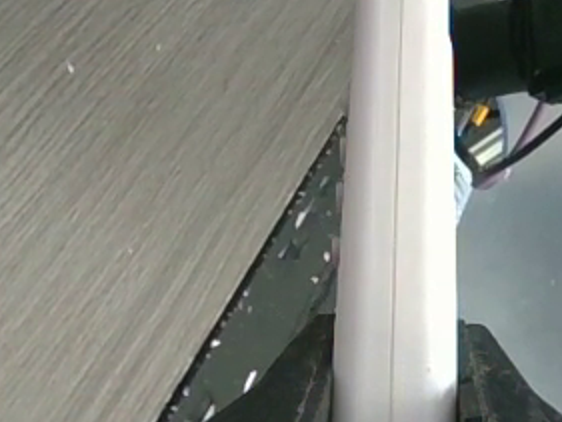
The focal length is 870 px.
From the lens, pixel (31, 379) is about 0.34 m away.
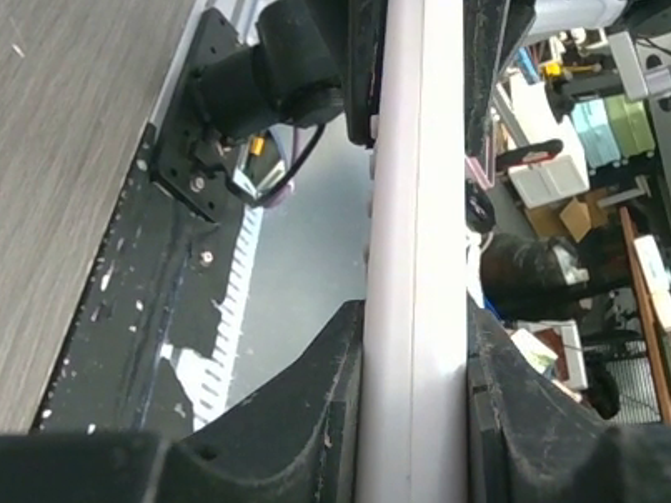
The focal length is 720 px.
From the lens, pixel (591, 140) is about 4.30 m away.
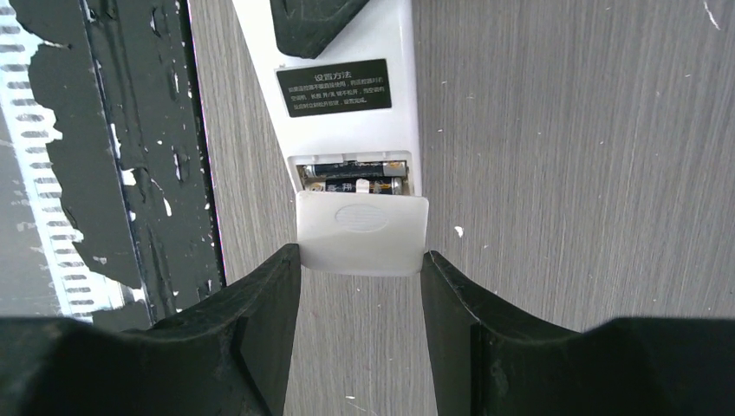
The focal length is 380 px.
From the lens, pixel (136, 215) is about 0.28 m away.
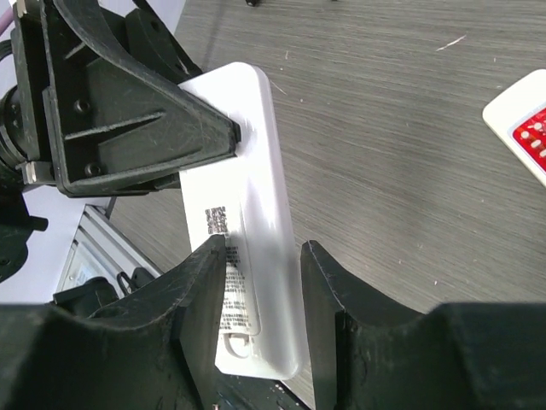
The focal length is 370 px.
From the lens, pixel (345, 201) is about 0.38 m away.
